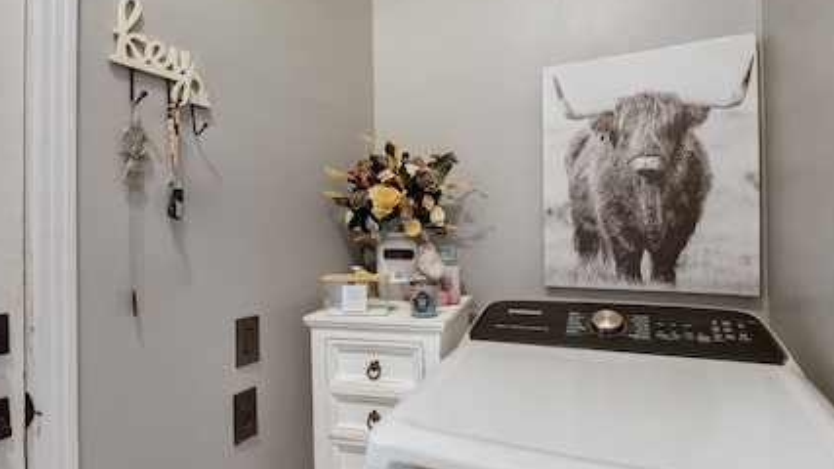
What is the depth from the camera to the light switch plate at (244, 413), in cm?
123.6
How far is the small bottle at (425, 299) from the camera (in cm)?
127.6
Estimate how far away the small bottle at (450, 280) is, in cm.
146.9
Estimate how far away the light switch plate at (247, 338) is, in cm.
125.2
